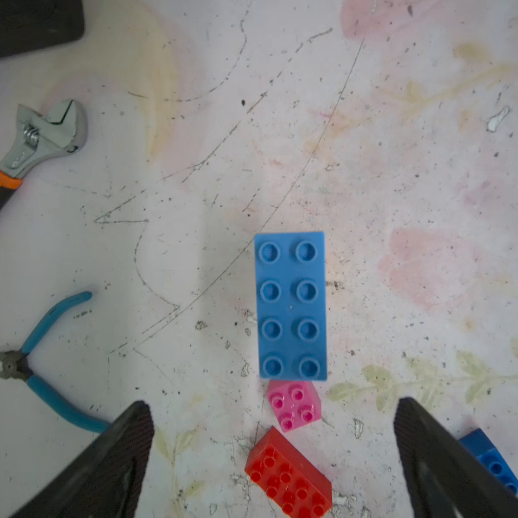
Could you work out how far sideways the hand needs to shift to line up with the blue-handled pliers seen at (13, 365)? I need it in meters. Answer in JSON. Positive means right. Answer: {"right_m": -0.234}
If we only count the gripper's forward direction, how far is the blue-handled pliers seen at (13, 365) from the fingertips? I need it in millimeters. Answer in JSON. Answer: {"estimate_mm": 128}
